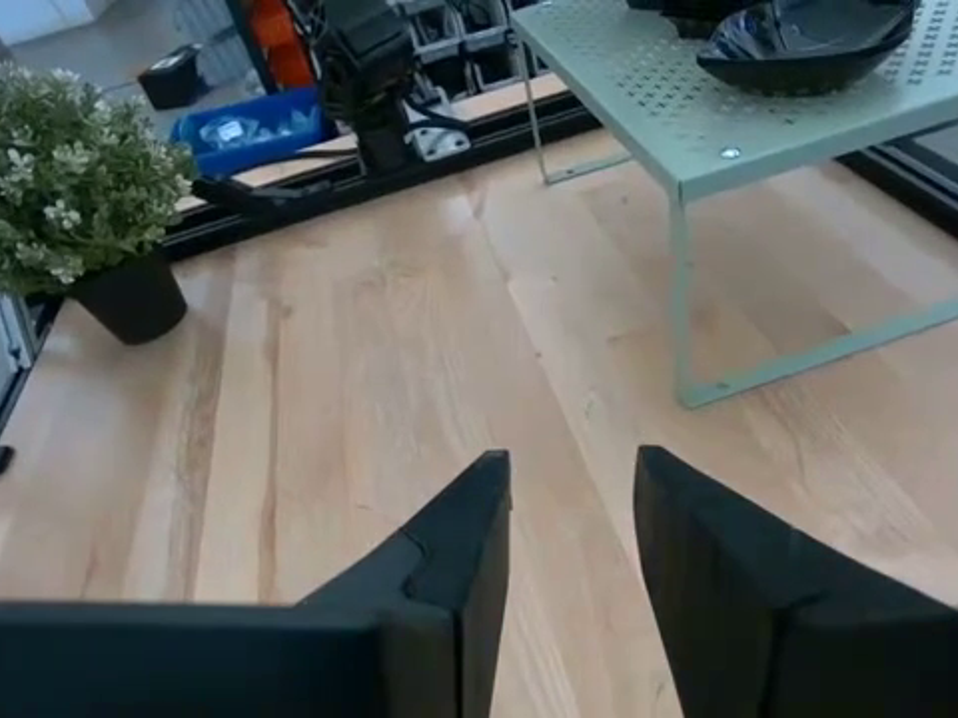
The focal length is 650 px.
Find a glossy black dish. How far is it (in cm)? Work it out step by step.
Pixel: (791, 46)
Opposite edges: (701, 47), (895, 47)
Apparent span = 895 − 701 = 194 px
Actual span ≈ 8.7 cm
Distance from the camera = focal length × actual span ÷ apparent span = 650 × 8.7 ÷ 194 = 29.1 cm
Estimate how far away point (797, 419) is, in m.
0.36
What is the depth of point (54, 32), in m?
3.76
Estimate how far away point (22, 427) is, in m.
0.51
